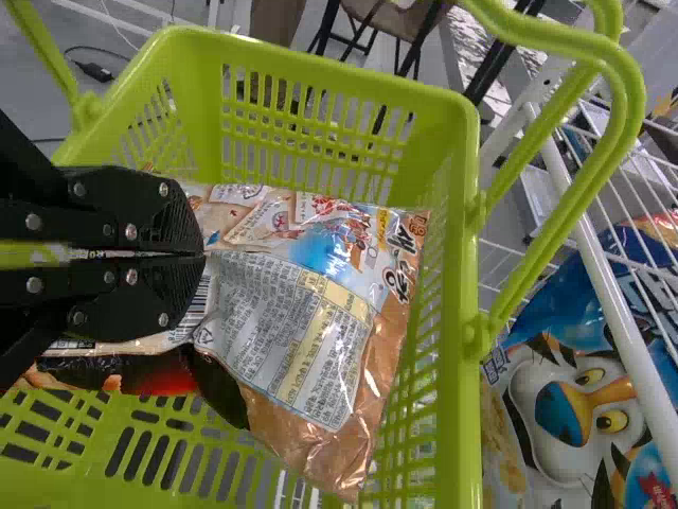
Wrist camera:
- The spot at (627, 446) — depth?
- 0.317 m
- Please report the distance between the lens and the spot at (498, 485).
- 0.387 m
- Give an estimate of the distance between the spot at (547, 315) and the spot at (549, 346).
- 0.033 m
- From the camera, how far is the spot at (34, 226)?
- 0.095 m
- In this photo, does the spot at (549, 346) lie less than 0.8 m from the point the shot was taken from?
- yes
- how about the spot at (547, 315), is it farther than 0.2 m from the camera
- yes
- Need depth of the spot at (553, 425) from the camera.
- 0.362 m
- How far into the scene is the spot at (518, 421), counting from the camera?
- 0.388 m
